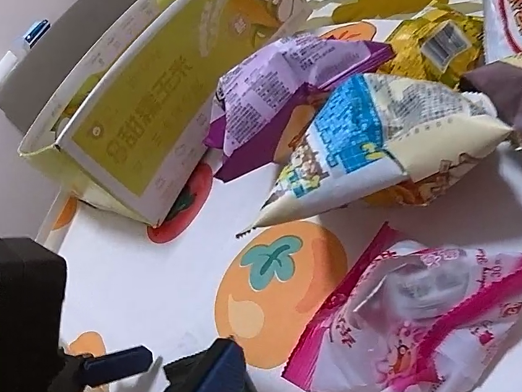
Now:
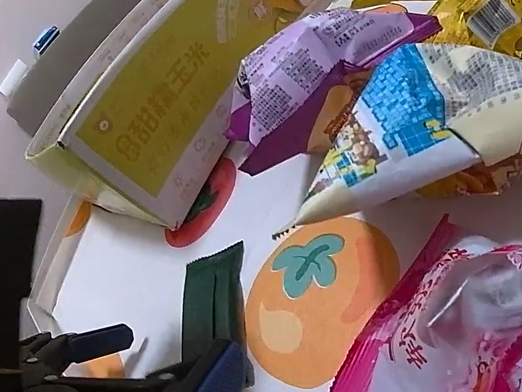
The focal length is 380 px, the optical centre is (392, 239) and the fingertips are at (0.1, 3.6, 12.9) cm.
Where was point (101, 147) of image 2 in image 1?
[93, 151]
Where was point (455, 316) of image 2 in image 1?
[380, 306]
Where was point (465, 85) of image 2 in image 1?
[400, 112]
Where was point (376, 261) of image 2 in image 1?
[328, 259]
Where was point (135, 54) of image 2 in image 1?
[126, 67]
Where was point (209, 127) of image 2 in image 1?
[189, 134]
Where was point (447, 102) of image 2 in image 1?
[384, 127]
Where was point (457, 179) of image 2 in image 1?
[395, 191]
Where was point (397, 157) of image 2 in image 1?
[337, 174]
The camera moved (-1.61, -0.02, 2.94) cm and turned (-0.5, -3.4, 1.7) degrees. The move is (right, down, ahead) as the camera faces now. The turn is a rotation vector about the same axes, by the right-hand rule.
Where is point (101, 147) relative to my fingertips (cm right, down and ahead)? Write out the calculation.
Same point in image 1: (93, 151)
Lens distortion: too large to triangulate
Estimated depth ≈ 18.5 cm
Right of the camera ≈ -18.7 cm
Down from the camera ≈ -5.9 cm
From the fingertips = (right, down, depth) - fingertips = (-18.7, -5.9, 18.5) - (0.1, 3.6, 12.9) = (-18.8, -9.5, 5.6) cm
Between the fingers? no
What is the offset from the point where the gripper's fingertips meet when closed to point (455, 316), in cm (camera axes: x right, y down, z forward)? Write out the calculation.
Same point in image 1: (380, 306)
Lens distortion: small
Corrected for the turn = (380, 306) rotated by (0.5, 3.4, -1.7) degrees = (404, 303)
Disparity in x = 404 - 455 = -51 px
Pixels from centre = 404 - 392 = 12 px
Depth = (focal length · move right - pixels from centre · move ahead) / disparity = (380 · (-1.61) - 12 · 2.94) / (-51) = (-611.8 - 35.28) / (-51) = -647.08 / (-51) = 12.7 cm
Right of the camera = (x - centre x) · depth / focal length = (455 - 392) · 12.7 / 380 = 2.1 cm
Down from the camera = (y - centre y) · depth / focal length = (316 - 239) · 12.7 / 380 = 2.6 cm
From the fingertips = (right, down, depth) - fingertips = (2.1, 2.6, 12.7) - (0.1, 3.6, 12.9) = (2.0, -1.0, -0.2) cm
Between the fingers? maybe
